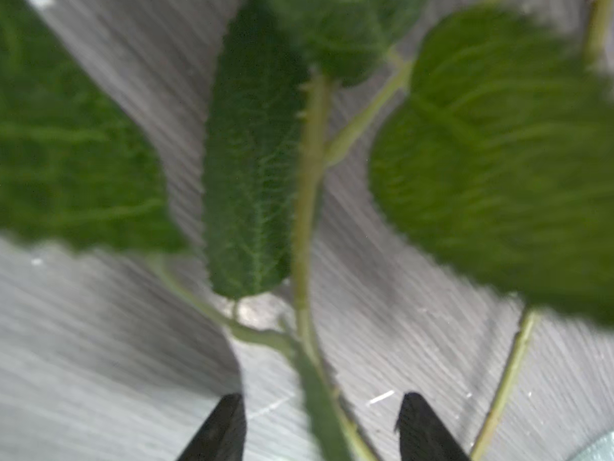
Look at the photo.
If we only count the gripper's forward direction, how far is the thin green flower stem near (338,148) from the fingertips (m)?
0.015 m

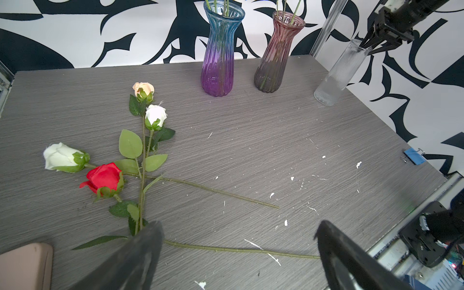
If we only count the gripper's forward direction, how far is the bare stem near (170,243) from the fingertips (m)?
0.122 m

